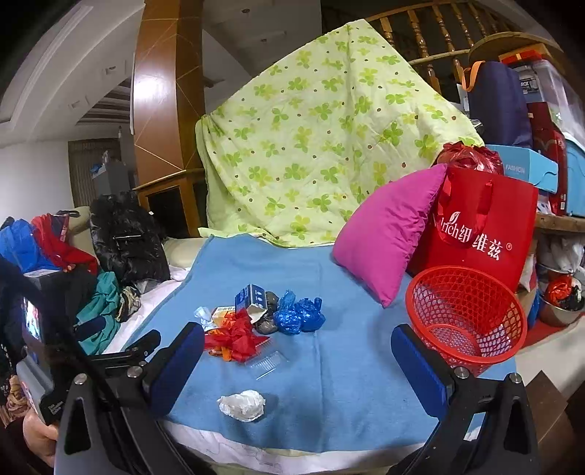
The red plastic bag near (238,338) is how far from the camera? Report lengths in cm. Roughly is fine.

Roughly 38 cm.

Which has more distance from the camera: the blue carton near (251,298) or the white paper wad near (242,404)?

The farther one is the blue carton.

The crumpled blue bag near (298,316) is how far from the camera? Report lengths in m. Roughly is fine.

Depth: 0.46 m.

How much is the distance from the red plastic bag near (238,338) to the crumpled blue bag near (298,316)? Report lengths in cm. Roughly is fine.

Best guess: 14 cm.

